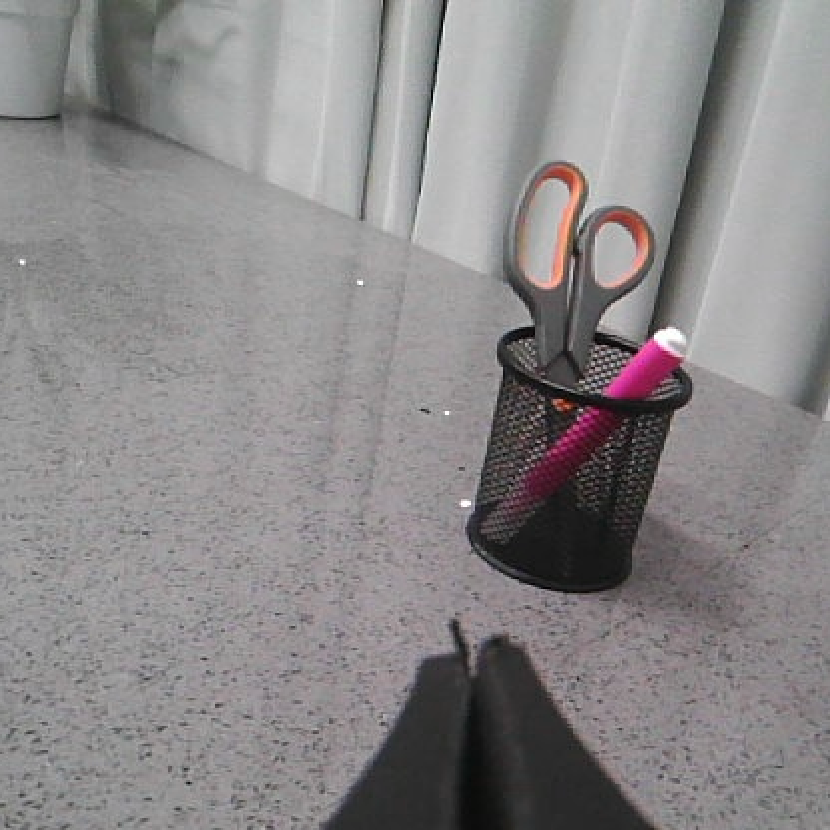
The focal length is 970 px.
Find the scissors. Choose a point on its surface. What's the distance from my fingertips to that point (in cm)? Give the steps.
Where the fingertips would meet: at (483, 723), depth ~ 11.7 cm
Scissors: at (565, 304), depth ~ 46.0 cm
Forward = object depth - fingertip depth = 46.0 - 11.7 = 34.3 cm
Right of the fingertips ~ 4.0 cm
Down from the fingertips ~ -10.4 cm
Straight-line distance = sqrt(forward**2 + right**2 + down**2) = sqrt(34.3**2 + 4.0**2 + (-10.4)**2) = 36.1 cm
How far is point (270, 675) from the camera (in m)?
0.348
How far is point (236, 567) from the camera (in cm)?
40.4
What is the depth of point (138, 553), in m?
0.399
